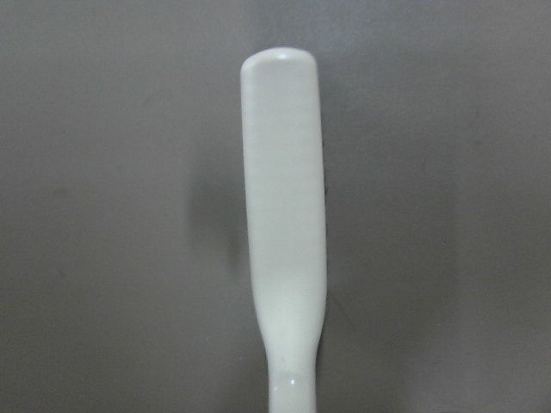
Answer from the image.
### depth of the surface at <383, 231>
About 24.8 centimetres.

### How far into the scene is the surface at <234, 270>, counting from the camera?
Looks like 26.2 centimetres.

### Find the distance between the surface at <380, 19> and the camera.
The surface at <380, 19> sits about 24.3 centimetres away.

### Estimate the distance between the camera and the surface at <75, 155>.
About 27.3 centimetres from the camera.

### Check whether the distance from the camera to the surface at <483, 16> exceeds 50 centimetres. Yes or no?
No.

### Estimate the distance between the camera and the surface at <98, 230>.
About 27.3 centimetres.

